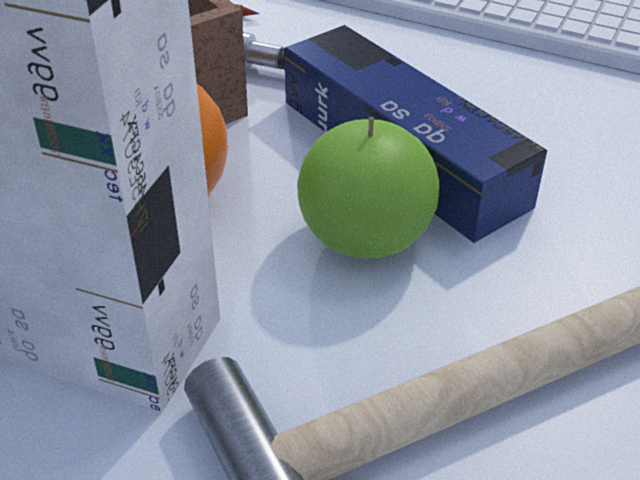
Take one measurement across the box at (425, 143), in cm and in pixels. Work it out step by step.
Actual size: about 18.3 cm
Opposite edges: (284, 56), (532, 209)
Apparent size = sqrt((532 - 284)^2 + (209 - 56)^2) = 291 px
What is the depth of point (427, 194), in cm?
44.3
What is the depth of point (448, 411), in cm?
37.7
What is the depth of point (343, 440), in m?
0.361
